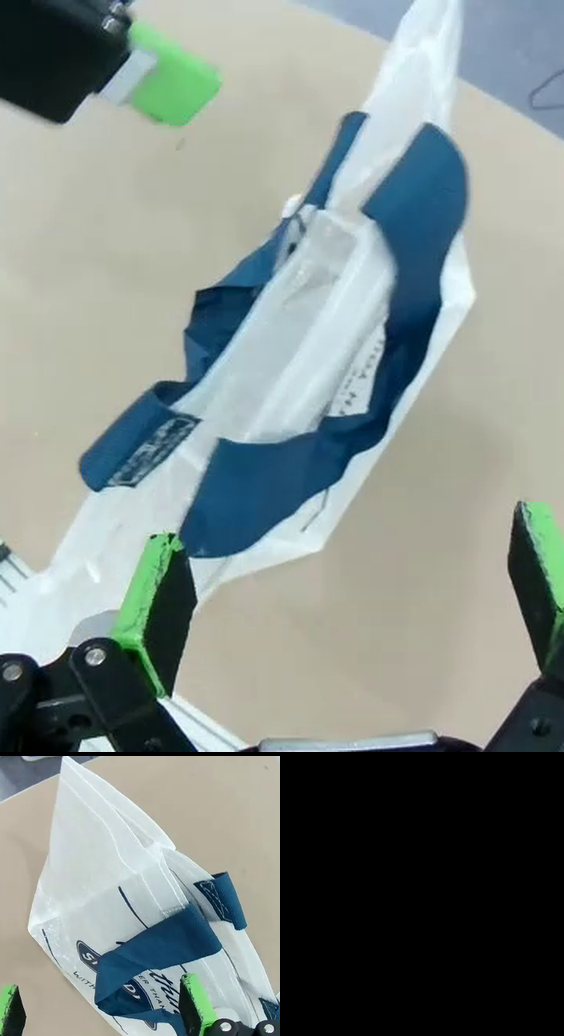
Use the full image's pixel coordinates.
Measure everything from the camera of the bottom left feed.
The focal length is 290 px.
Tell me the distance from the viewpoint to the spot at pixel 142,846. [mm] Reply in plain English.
From where the picture was taken, the spot at pixel 142,846 is about 180 millimetres away.
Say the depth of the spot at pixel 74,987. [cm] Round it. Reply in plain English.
The range from the camera to the spot at pixel 74,987 is 42 centimetres.
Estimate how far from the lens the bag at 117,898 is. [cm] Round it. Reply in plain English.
The bag at 117,898 sits 23 centimetres from the camera.
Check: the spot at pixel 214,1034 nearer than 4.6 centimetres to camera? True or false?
False
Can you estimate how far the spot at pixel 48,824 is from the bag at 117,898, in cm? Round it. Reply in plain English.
A string stretched from the bag at 117,898 to the spot at pixel 48,824 would measure 25 centimetres.
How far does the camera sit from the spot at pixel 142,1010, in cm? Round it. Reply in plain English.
From where the picture was taken, the spot at pixel 142,1010 is about 30 centimetres away.
